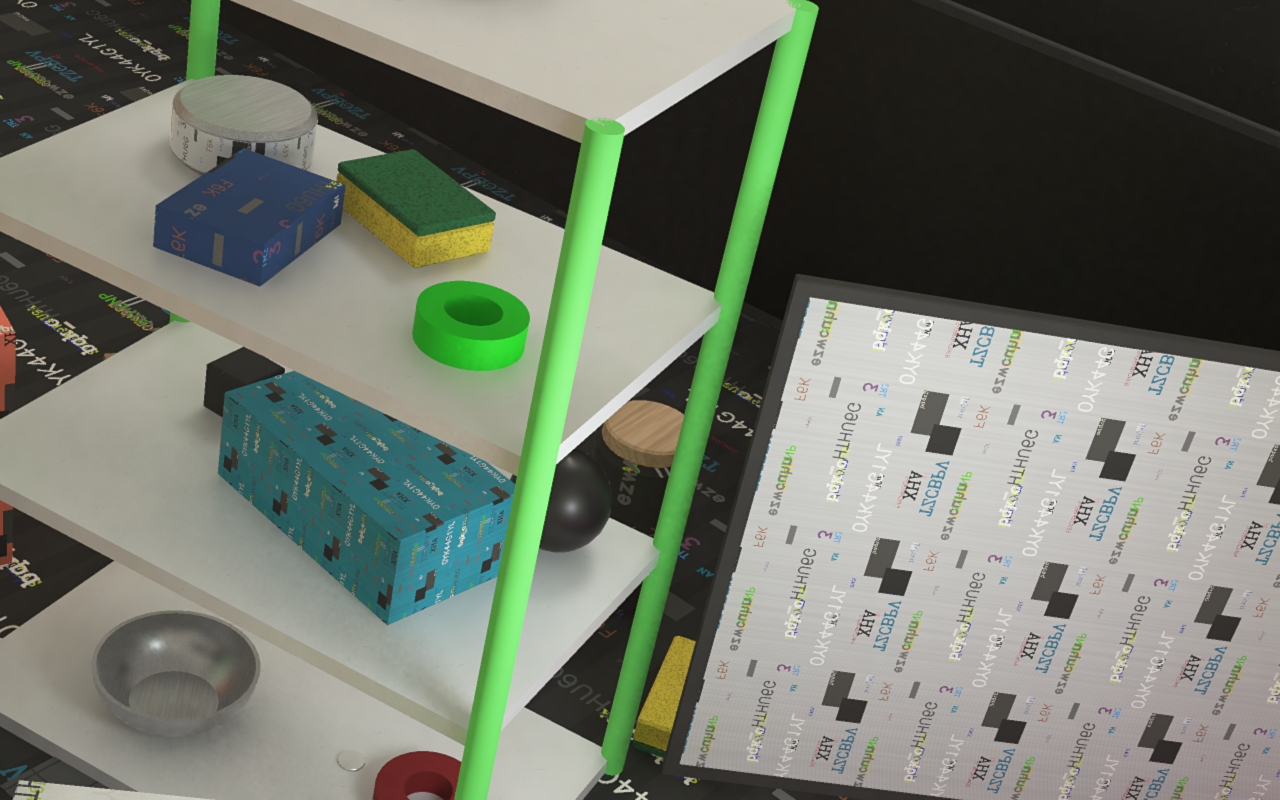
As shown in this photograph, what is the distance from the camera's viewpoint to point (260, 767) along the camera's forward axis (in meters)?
1.219

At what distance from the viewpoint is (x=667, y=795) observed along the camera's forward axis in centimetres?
128.7

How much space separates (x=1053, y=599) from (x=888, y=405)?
7.04 inches

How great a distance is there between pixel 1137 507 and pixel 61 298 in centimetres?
100.1

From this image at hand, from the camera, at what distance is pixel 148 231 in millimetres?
1035

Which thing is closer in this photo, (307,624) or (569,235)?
(569,235)

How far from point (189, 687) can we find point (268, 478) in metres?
0.216

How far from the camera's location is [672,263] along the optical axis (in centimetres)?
192.1

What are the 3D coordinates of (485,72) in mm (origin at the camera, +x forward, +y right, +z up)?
(846, -70, 148)

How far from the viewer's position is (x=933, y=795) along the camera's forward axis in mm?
1210

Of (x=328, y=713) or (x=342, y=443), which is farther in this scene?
(x=328, y=713)

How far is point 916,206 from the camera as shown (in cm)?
152.0

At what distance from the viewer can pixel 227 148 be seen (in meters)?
1.083

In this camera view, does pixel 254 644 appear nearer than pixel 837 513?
No

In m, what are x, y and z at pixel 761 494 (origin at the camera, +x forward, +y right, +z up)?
(1.076, 0.070, -0.054)

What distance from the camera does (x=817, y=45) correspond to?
151.7 cm

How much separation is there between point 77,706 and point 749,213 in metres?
0.560
